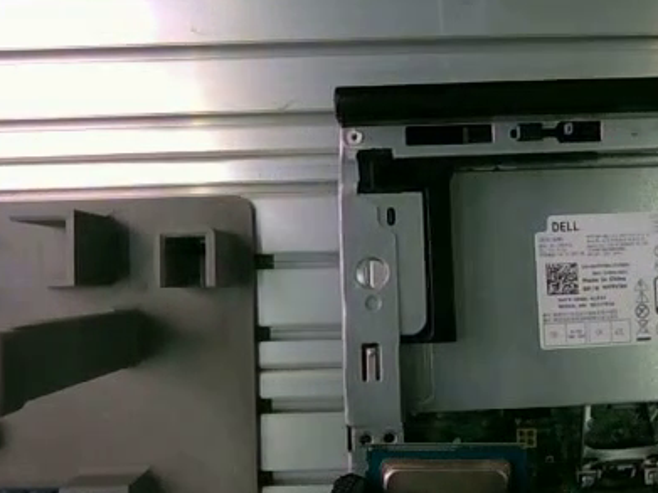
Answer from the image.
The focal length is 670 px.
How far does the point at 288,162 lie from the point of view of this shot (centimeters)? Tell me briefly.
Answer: Roughly 38.0 cm from the viewpoint.
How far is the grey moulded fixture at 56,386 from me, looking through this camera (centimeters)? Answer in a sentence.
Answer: The grey moulded fixture at 56,386 sits about 28.6 cm away.
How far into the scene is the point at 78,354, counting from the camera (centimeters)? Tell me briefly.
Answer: About 30.6 cm.
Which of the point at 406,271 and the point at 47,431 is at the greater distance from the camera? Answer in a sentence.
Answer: That would be the point at 47,431.
